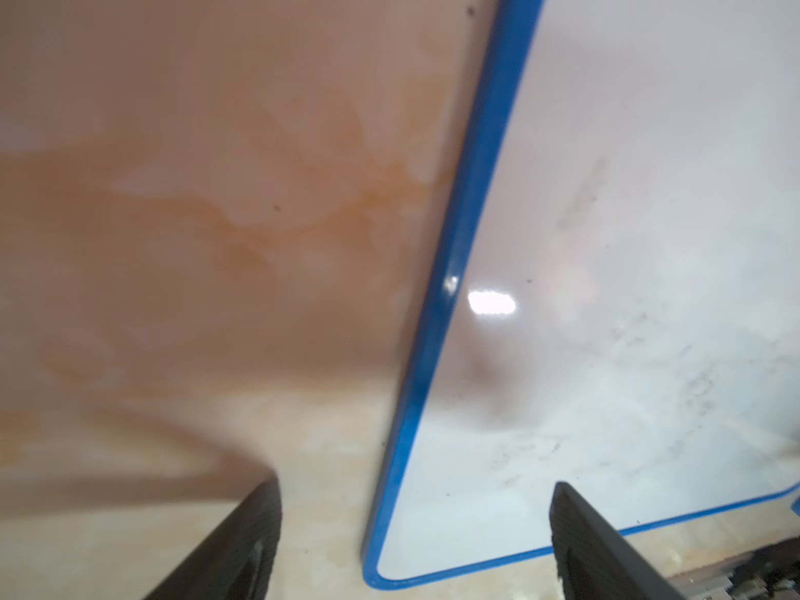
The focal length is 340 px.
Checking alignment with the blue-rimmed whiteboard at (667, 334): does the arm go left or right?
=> right
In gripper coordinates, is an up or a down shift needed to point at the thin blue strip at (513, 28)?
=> up
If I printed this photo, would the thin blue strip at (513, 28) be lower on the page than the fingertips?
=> no
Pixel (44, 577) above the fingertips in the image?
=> no
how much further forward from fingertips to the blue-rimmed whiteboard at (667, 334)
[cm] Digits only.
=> 3.0
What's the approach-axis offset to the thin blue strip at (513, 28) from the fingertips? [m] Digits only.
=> 0.006
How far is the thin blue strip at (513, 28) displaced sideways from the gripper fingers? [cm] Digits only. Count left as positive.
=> -1.5
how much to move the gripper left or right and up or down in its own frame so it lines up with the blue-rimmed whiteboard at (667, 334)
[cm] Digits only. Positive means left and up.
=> (-7.8, 3.0)
